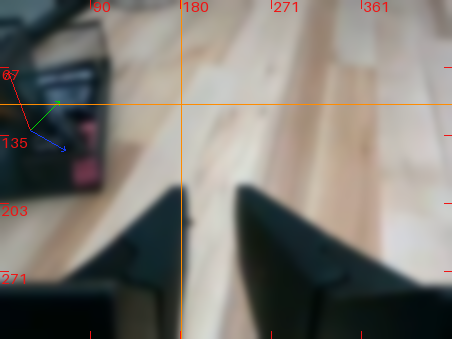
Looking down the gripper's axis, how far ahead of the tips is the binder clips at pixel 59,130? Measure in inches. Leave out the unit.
8.8

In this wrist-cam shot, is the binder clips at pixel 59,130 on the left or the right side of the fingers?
left

